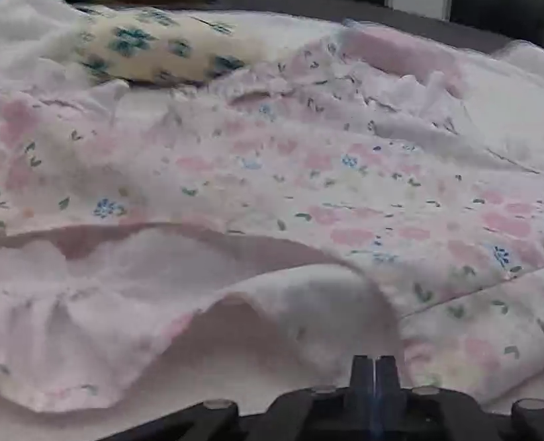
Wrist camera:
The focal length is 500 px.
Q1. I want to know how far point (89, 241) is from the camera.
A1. Around 195 millimeters.

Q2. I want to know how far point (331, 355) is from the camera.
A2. Around 172 millimeters.

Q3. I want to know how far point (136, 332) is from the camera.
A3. Around 156 millimeters.

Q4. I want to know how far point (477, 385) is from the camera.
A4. Around 167 millimeters.

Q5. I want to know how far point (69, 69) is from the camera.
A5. Around 388 millimeters.

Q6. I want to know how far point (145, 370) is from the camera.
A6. Around 159 millimeters.

